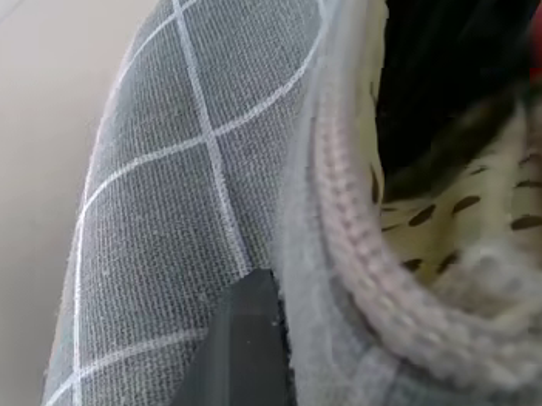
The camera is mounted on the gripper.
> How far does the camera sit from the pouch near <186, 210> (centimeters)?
Looks like 11.1 cm.
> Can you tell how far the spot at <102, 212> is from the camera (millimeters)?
Depth: 117 mm.
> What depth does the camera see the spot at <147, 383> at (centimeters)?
About 9.0 cm.
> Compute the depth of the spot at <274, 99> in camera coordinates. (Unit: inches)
I'd say 4.6 in.
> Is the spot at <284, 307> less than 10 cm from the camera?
yes
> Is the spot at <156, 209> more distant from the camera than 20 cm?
no
